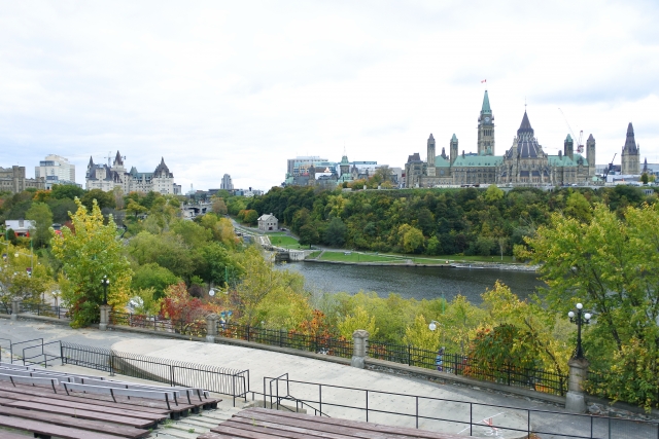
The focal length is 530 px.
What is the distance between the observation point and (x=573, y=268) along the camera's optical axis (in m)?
15.7

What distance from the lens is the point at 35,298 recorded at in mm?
30375

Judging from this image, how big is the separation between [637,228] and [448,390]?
710 centimetres

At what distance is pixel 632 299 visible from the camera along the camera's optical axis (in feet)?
47.5

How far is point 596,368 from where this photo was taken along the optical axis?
14.5m

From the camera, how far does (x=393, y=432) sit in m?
10.3

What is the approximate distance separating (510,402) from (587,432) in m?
2.44

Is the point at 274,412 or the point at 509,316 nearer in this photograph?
the point at 274,412

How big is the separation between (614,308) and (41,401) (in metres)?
14.6

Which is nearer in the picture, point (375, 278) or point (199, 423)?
point (199, 423)

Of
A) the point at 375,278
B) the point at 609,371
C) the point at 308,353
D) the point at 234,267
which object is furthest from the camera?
the point at 375,278

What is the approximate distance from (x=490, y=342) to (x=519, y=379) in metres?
1.28

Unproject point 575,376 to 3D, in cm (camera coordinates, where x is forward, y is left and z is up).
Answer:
(1383, -640, -410)

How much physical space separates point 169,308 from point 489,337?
62.5 feet

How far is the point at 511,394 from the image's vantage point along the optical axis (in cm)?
1489

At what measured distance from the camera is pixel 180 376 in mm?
15992

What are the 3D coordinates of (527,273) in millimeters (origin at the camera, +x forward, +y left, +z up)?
(76062, -28407, -7821)

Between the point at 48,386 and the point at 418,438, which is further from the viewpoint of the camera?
the point at 48,386

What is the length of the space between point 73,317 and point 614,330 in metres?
21.8

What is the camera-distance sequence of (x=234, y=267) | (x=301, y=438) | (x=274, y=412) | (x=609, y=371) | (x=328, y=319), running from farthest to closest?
(x=234, y=267) → (x=328, y=319) → (x=609, y=371) → (x=274, y=412) → (x=301, y=438)

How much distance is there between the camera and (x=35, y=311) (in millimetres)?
27219

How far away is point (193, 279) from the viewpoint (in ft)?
171

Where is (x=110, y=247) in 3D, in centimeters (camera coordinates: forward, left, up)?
(2439, 1006, -128)
